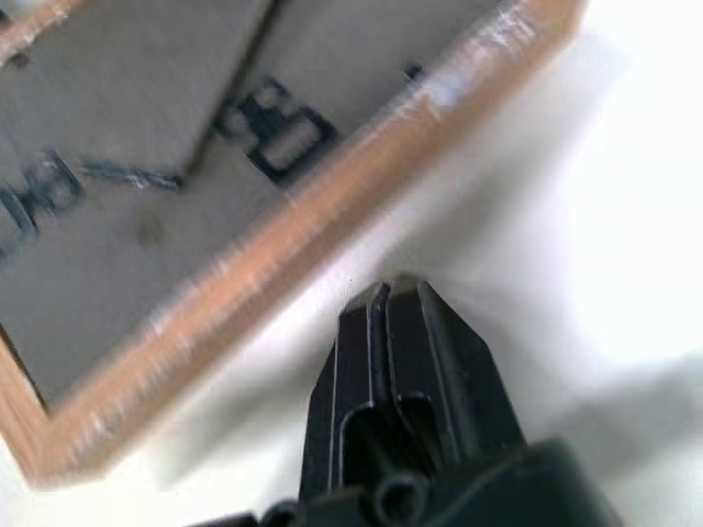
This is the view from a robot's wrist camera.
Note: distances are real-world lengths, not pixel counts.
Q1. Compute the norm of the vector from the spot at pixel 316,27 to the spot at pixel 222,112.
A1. 1.2 inches

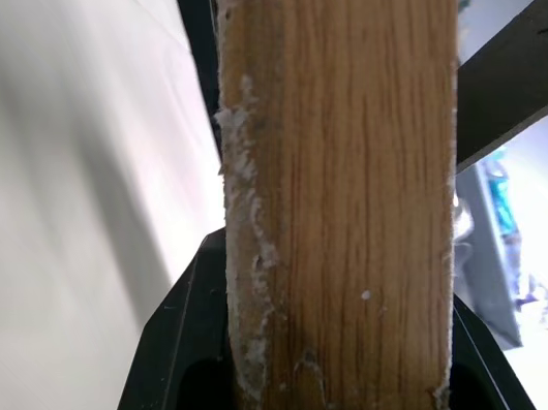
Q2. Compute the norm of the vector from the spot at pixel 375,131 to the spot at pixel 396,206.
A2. 0.4 inches

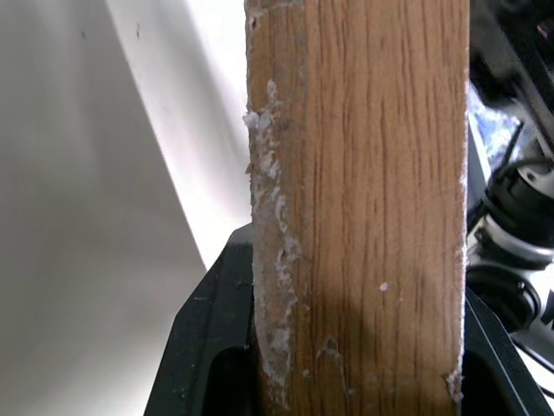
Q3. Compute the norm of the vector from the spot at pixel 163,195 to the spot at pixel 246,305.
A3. 4.4 inches

